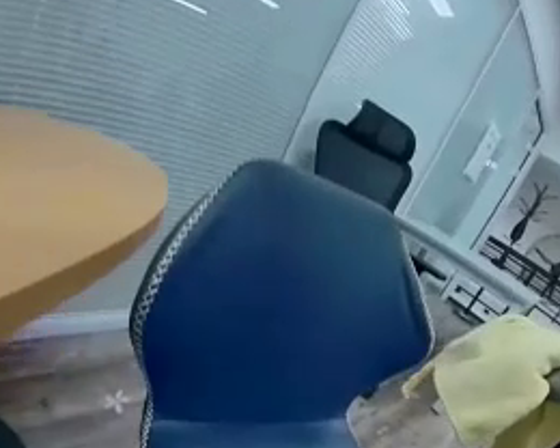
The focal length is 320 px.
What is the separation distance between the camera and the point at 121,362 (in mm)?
993

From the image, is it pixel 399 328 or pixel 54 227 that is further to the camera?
pixel 399 328

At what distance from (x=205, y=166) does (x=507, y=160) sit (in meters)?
2.938

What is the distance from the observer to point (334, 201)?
17.75 inches

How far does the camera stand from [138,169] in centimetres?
45.5

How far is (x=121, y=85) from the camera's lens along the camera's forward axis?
0.878m

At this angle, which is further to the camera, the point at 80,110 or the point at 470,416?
the point at 80,110

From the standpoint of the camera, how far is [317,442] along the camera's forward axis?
0.448 m

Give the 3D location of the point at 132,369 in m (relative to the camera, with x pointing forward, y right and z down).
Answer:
(0.981, -0.511, 0.452)

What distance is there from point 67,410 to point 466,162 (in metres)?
2.671

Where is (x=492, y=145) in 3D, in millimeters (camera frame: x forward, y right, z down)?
(2383, 1627, -726)

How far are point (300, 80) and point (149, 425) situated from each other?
1.165 metres

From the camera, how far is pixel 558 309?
2.690 meters

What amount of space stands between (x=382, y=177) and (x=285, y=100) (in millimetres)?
526

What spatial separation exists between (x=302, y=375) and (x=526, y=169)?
3935 millimetres

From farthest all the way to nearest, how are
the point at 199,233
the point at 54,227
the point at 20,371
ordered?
the point at 20,371
the point at 199,233
the point at 54,227

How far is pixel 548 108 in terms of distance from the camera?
2.790 meters

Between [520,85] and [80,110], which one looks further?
[520,85]

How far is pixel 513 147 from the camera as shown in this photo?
108.55 inches

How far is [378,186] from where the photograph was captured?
142.2 centimetres

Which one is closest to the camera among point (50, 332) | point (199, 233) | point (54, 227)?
point (54, 227)

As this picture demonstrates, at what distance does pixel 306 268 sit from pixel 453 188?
234.0 cm

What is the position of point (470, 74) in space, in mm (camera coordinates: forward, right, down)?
(1792, 1061, -953)
